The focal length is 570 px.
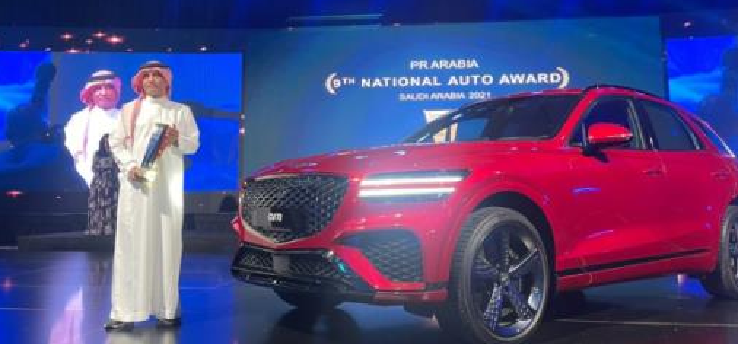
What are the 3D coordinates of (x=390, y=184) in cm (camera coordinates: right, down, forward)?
(10, 6, 283)

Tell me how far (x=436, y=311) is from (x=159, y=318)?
1.79 metres

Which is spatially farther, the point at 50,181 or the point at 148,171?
the point at 50,181

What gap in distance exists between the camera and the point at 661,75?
30.7 ft

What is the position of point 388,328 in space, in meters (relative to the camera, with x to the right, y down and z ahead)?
(0.12, 0.96, 3.51)

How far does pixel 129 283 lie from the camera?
3.35 m

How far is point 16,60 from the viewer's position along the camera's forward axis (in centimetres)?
1043

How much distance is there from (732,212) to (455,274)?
284 cm

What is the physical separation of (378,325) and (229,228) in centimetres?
646

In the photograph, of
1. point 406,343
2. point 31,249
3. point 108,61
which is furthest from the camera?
point 108,61

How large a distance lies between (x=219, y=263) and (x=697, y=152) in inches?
217

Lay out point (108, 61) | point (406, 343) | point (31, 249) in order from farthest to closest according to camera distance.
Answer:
point (108, 61)
point (31, 249)
point (406, 343)

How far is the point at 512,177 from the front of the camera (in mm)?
3010

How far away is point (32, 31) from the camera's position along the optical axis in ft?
34.2

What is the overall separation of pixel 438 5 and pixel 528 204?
26.2 ft

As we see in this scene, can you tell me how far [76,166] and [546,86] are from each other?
830 centimetres

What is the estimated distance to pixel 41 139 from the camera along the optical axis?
10243mm

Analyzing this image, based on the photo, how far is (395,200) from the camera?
279cm

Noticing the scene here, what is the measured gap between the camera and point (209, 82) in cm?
1040

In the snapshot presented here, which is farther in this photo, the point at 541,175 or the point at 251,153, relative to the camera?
the point at 251,153

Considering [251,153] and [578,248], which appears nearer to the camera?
[578,248]

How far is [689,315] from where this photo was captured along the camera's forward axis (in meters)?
3.87

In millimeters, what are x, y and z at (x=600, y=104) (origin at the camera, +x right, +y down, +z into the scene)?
(1521, -446, 3797)
